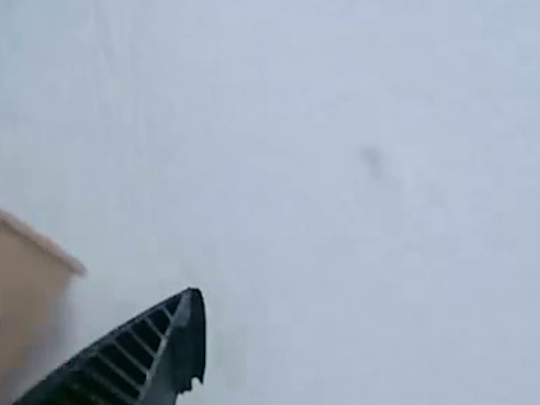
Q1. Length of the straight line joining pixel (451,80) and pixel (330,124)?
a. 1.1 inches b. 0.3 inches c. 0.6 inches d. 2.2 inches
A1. d

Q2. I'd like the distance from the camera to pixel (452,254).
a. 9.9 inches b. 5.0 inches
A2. a

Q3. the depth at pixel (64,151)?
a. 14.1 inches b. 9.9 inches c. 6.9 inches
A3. b

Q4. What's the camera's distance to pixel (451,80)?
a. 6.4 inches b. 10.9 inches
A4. b

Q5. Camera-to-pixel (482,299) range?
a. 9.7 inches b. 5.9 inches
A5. a

